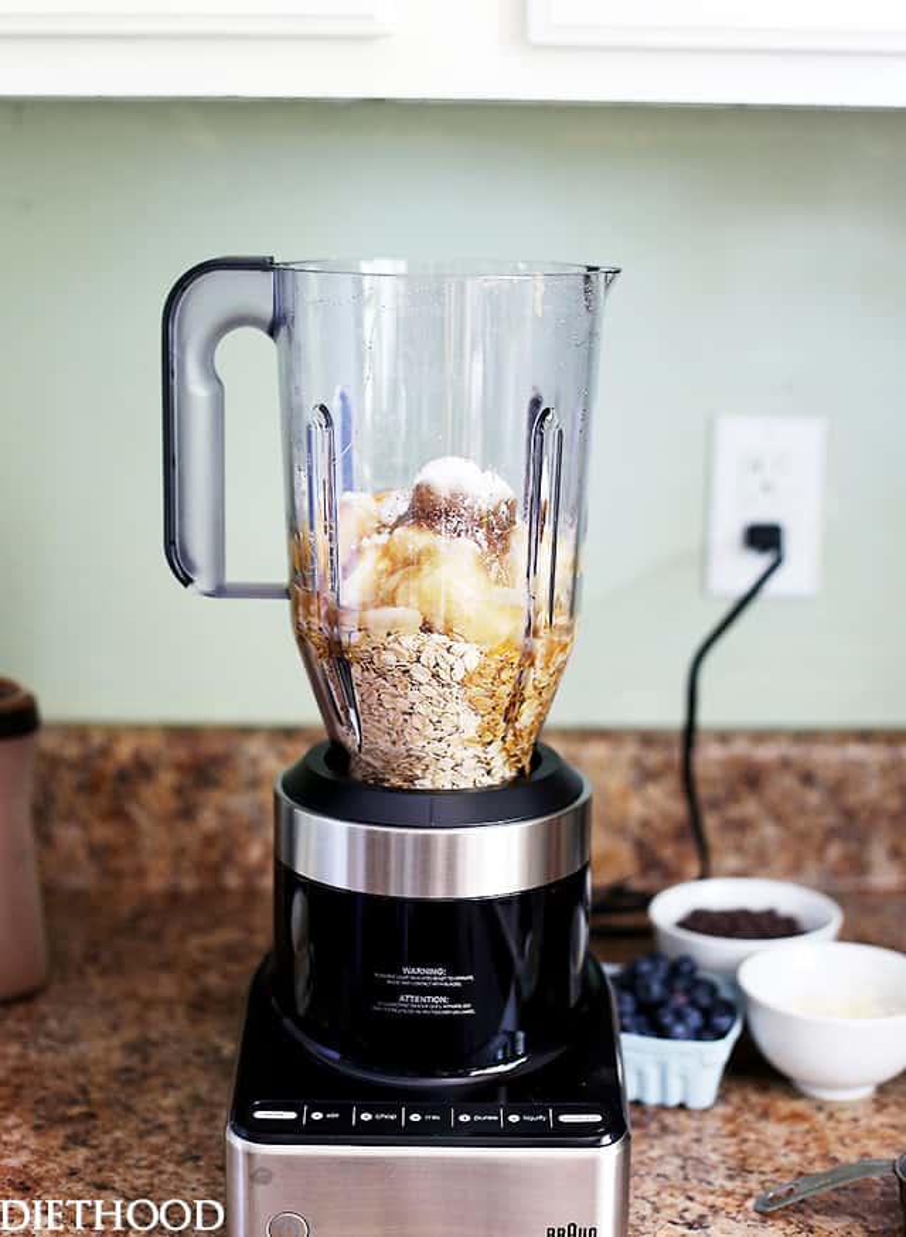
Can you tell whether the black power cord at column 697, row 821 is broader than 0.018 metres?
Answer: no
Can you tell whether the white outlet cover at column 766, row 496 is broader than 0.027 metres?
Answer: yes
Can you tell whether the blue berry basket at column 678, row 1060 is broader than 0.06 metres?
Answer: yes
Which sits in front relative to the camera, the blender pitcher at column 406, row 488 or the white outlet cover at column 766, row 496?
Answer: It's the blender pitcher.
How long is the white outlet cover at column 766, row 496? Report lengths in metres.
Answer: 0.106 metres.
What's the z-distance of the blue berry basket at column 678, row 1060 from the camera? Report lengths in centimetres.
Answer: The camera is 121.5 centimetres from the blue berry basket at column 678, row 1060.
